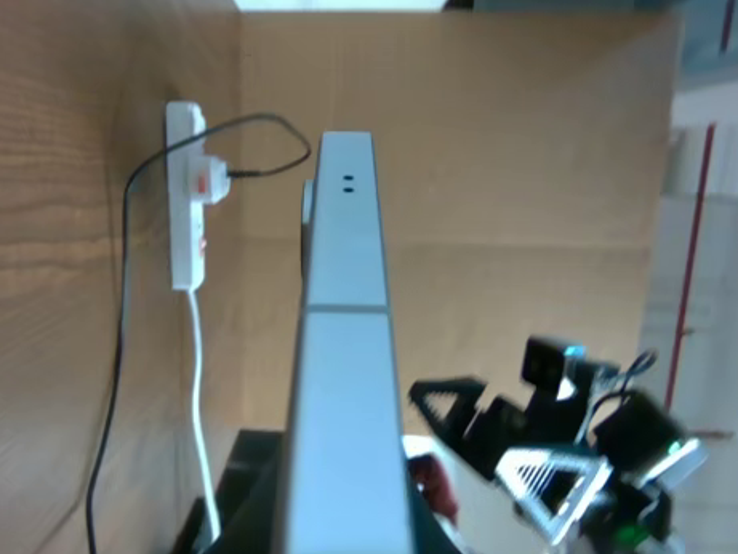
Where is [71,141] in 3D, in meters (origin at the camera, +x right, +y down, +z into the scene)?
(-0.208, -0.094, 0.346)

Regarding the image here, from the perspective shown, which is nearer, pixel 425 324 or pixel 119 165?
pixel 119 165

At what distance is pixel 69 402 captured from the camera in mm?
355

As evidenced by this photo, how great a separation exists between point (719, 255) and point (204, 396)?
3.294m

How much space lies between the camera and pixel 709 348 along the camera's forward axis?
128.08 inches

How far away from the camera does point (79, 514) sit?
0.372m

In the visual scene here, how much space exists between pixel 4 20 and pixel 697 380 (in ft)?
12.513

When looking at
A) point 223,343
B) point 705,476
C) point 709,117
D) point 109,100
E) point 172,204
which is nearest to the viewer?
point 109,100

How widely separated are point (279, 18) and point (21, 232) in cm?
77.2

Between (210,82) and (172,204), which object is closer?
(172,204)

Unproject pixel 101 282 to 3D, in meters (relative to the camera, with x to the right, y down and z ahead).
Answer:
(-0.214, 0.004, 0.400)

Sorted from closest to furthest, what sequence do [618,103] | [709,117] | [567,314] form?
1. [618,103]
2. [567,314]
3. [709,117]

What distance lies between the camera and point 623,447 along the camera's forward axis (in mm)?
437

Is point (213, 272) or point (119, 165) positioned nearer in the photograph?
point (119, 165)

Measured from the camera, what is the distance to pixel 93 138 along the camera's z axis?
38.1cm

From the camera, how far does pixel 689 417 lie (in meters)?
3.349

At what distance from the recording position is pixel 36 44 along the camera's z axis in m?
0.301

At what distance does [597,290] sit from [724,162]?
2.487 m

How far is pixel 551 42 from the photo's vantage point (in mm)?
932

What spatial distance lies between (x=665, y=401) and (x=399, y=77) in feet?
10.279

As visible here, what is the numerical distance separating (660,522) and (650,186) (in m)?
0.705

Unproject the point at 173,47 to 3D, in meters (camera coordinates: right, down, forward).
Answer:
(-0.219, -0.257, 0.564)

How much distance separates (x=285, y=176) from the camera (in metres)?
0.988
